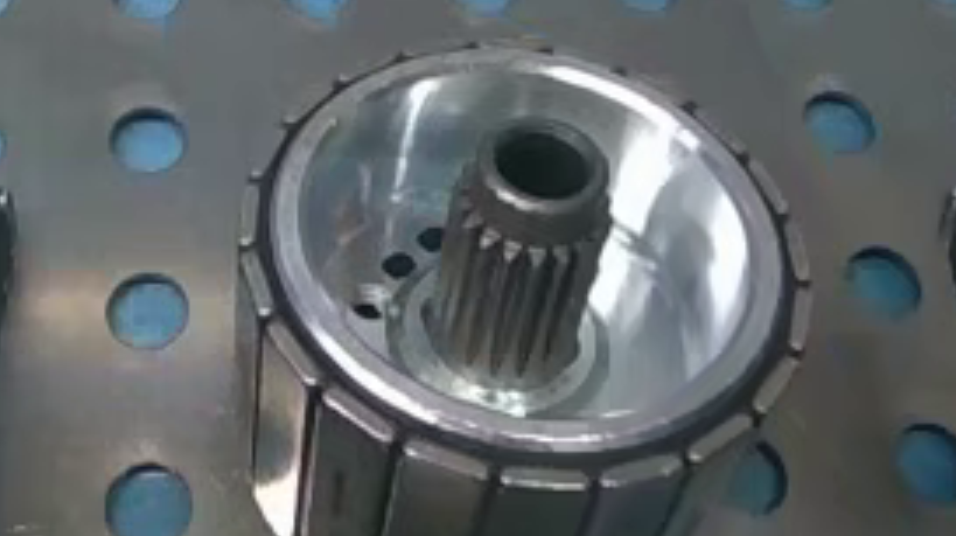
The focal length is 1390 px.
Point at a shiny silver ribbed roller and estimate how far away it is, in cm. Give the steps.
Position in the image: (527, 292)
Endpoints: (254, 182), (719, 477)
Apparent span = √((719 - 254)² + (477 - 182)²) = 551 px
Physical span ≈ 3.5 cm
Distance = focal length × physical span / apparent span = 1390 × 3.5 / 551 = 8.8 cm
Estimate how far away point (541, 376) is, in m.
0.088
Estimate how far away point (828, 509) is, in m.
0.107
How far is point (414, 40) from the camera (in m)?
0.130
